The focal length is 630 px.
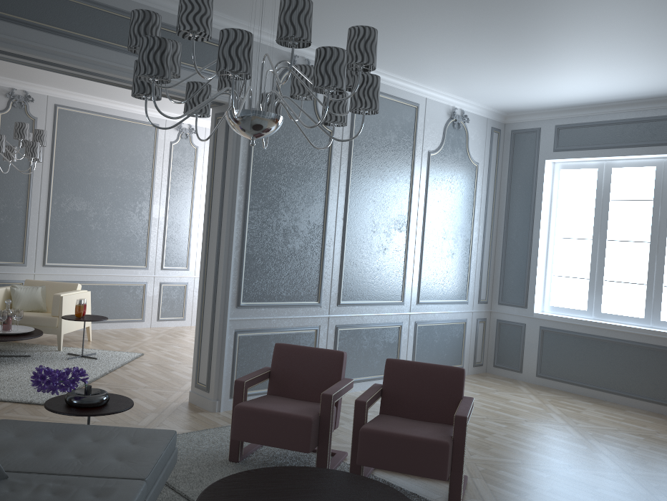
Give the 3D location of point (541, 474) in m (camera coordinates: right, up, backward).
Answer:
(1.22, -1.31, -3.76)

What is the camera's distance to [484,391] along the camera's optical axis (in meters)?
5.88

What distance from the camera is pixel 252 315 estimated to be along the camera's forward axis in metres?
4.67

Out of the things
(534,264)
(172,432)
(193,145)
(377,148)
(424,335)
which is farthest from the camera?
(193,145)

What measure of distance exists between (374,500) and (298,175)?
2.83m

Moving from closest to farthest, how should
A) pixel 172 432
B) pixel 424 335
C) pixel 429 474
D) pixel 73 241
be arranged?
pixel 172 432, pixel 429 474, pixel 424 335, pixel 73 241

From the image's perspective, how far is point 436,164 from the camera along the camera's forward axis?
6.04m

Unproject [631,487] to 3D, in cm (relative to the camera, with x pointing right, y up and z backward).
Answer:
(170, -135, -368)

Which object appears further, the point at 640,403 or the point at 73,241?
the point at 73,241

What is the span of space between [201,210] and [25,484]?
6509 millimetres

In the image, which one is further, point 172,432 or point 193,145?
point 193,145

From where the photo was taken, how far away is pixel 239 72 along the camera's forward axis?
203cm

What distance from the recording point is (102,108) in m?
7.48

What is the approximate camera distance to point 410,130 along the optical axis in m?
5.75

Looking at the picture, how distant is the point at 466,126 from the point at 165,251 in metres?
4.14

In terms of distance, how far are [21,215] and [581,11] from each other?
593 cm

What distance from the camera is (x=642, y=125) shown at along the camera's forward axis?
18.9 feet

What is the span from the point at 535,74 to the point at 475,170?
145 centimetres

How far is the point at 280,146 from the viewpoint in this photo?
4744mm

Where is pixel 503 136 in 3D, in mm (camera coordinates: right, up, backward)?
(1811, 1213, -6783)

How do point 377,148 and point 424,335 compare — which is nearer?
point 377,148

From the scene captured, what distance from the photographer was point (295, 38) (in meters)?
2.10

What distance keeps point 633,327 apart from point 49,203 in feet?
20.3
